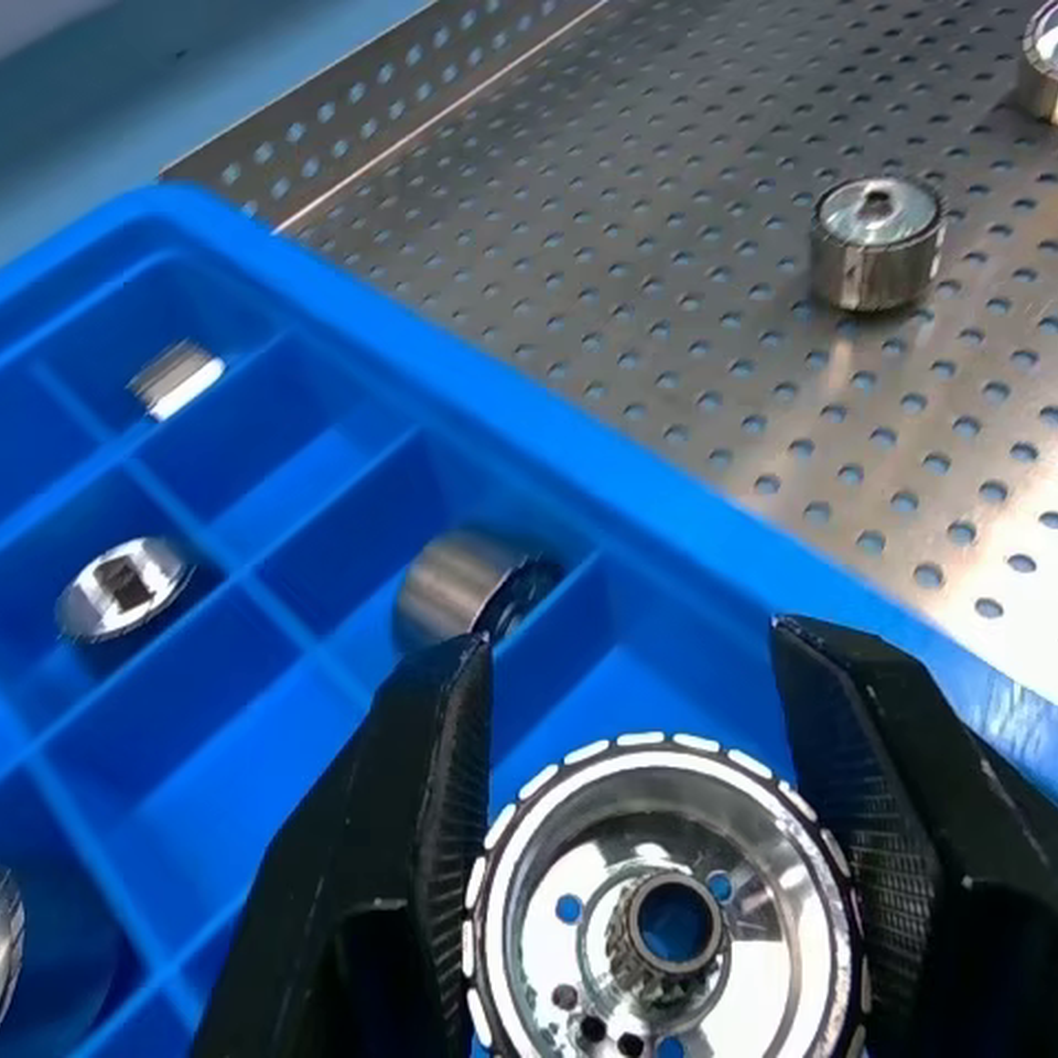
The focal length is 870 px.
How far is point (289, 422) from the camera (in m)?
0.253
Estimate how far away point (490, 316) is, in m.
0.306
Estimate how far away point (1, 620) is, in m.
0.215
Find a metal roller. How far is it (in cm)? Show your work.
Position in the image: (878, 225)
Opposite edges: (812, 244), (940, 244)
Span in the image = 940 - 812 = 128 px
Real span ≈ 3.8 cm
Depth = focal length · real span / span in the image = 870 · 3.8 / 128 = 25.8 cm
